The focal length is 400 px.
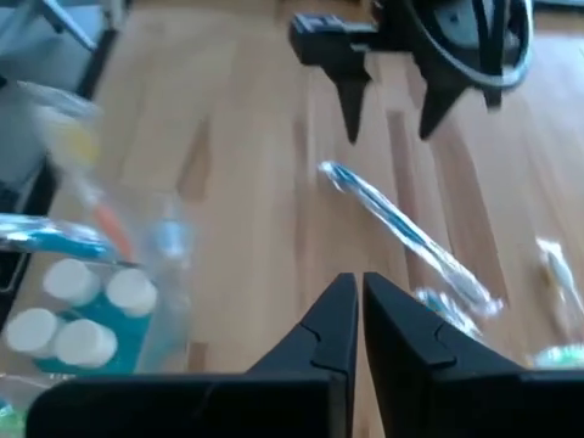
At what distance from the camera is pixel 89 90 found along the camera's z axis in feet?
1.441

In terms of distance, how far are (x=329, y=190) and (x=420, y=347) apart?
31.8 cm

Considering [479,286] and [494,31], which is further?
[479,286]

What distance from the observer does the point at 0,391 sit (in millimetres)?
206

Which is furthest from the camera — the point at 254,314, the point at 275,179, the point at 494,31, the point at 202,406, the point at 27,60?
the point at 27,60

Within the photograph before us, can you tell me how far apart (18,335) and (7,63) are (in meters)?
1.857

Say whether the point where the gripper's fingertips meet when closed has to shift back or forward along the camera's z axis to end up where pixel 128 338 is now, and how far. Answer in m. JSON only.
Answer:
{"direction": "forward", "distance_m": 0.121}

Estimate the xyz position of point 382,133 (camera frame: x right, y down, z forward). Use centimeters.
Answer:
(9.8, -9.2, 41.8)

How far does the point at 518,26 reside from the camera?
22.0cm

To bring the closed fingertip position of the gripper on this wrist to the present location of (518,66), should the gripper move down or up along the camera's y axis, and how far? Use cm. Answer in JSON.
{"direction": "up", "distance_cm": 11.1}

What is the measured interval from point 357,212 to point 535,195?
0.617 feet

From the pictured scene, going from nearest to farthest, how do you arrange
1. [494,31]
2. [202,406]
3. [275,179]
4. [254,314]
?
[202,406] → [494,31] → [254,314] → [275,179]

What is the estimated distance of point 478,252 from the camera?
0.344 m

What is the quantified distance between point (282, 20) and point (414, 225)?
0.332 metres

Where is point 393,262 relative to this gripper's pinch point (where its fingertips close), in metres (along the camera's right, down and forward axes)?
(0.069, 0.019, 0.231)

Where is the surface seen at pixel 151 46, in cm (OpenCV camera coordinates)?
(-16.5, -20.3, 47.8)

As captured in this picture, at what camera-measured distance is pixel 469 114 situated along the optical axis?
43.7 cm

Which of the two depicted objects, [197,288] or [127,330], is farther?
[197,288]

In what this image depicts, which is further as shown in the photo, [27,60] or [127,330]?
[27,60]

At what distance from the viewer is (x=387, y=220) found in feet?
1.177

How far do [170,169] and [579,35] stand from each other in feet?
1.907

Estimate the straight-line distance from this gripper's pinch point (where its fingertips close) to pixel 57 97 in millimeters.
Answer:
147

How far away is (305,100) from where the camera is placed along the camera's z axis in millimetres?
440

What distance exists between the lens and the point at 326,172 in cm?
38.9

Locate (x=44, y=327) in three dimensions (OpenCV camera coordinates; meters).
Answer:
(-0.128, 0.056, 0.214)

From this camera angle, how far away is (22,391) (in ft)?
0.699

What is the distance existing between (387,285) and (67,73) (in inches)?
73.81
